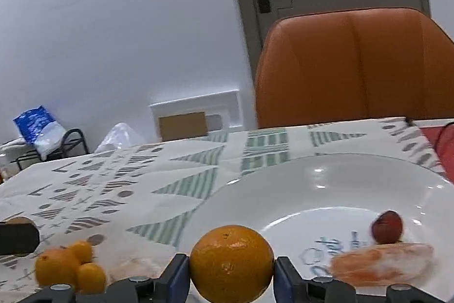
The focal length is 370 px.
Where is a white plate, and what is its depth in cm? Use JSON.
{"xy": [316, 207], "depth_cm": 30.5}
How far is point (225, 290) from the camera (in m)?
0.120
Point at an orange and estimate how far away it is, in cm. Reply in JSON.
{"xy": [233, 257], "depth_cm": 12.0}
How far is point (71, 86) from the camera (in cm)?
185.5
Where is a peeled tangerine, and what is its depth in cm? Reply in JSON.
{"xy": [389, 264], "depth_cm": 20.6}
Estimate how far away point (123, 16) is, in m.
1.652
